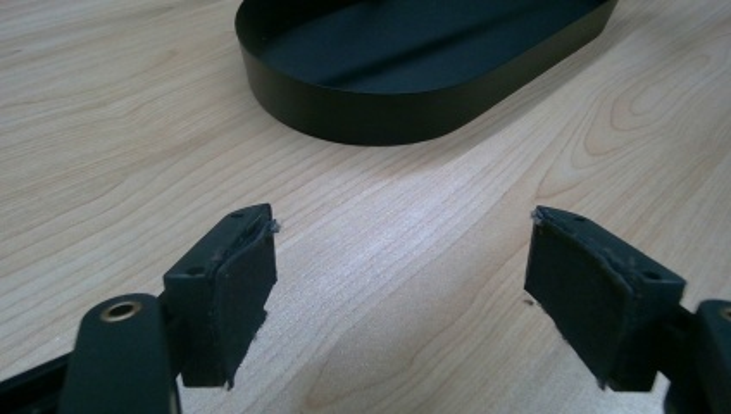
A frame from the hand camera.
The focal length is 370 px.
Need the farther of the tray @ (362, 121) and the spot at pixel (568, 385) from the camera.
The tray @ (362, 121).
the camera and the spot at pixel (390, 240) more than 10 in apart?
Nope.
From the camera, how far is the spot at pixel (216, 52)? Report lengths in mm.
238 mm.
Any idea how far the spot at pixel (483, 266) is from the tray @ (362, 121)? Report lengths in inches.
3 in.
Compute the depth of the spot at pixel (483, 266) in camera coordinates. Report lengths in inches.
6 in.
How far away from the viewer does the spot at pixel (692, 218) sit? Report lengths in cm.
16 cm.
